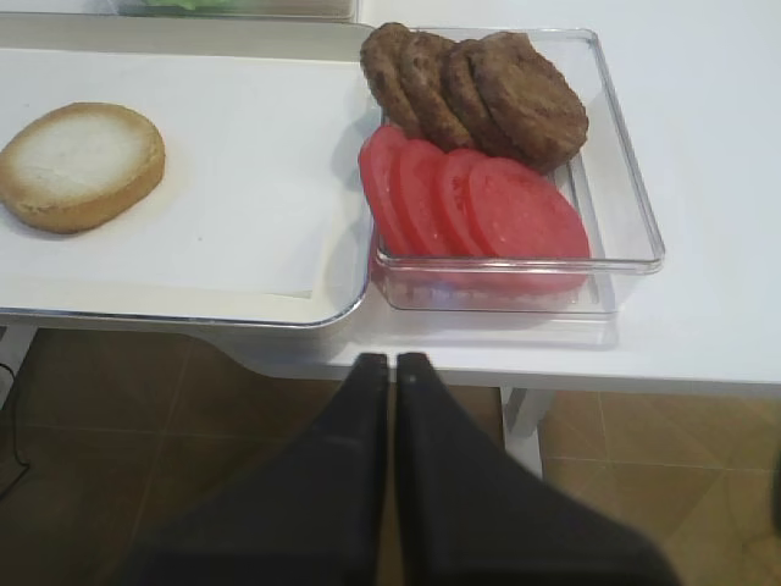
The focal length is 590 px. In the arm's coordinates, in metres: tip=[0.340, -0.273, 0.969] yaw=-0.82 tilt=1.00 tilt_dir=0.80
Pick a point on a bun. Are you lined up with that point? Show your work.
Bun: at (81, 164)
Where the gripper would land if it went straight down: (413, 551)
Offset right in the image ≈ -0.189 m
Offset up in the image ≈ 0.204 m
Image right, in the arm's axes = (cos(yaw), sin(yaw)) = (cos(-0.82), sin(-0.82)) = (0.682, -0.731)
Image up, in the arm's axes = (-sin(yaw), cos(yaw)) = (0.731, 0.682)
Move = offset right × image right + offset up × image up = -0.189 × (0.682, -0.731) + 0.204 × (0.731, 0.682) = (0.020, 0.277) m
Goal = tip + move = (0.340, -0.273) + (0.020, 0.277) = (0.360, 0.004) m
Distance to move = √(0.020² + 0.277²) = 0.278 m
Lined up (within 0.02 m)? 0.278 ≥ 0.02, so no
